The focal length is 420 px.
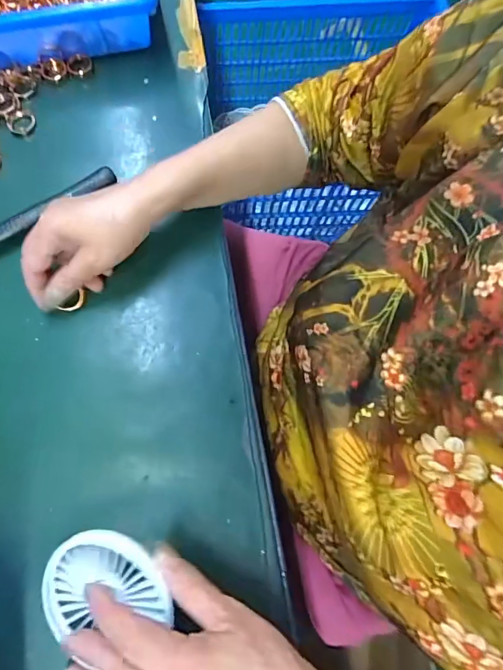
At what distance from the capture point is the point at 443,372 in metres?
0.214

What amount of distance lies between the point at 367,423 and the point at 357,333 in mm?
53

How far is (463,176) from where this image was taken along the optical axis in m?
0.204

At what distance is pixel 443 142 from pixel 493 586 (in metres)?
0.209

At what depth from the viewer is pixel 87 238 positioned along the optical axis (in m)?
0.281

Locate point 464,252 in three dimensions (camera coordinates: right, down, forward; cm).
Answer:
(9.8, -4.3, 21.2)

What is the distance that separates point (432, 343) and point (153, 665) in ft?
0.753

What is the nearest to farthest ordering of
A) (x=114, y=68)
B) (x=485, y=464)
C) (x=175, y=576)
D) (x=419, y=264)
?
(x=485, y=464)
(x=419, y=264)
(x=175, y=576)
(x=114, y=68)

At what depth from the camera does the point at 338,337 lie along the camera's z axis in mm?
273

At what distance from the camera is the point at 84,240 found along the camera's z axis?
0.281m

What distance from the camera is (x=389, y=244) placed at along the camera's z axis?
0.793ft

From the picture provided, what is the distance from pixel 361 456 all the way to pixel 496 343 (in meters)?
0.109

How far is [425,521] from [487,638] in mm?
51

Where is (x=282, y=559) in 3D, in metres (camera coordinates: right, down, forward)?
(0.016, 0.156, 0.329)

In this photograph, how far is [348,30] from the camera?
95.3cm

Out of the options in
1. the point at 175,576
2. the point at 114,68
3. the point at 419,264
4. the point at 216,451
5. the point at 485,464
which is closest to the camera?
the point at 485,464

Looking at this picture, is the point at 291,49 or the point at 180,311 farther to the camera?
the point at 291,49

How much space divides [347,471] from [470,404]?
0.319 ft

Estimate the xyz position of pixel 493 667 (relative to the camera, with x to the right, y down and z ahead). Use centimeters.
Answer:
(10.6, 14.8, 23.2)

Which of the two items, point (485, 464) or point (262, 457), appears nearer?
point (485, 464)

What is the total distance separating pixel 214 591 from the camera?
0.914ft

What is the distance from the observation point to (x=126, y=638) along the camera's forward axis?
0.256 m

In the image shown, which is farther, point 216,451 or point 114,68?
point 114,68
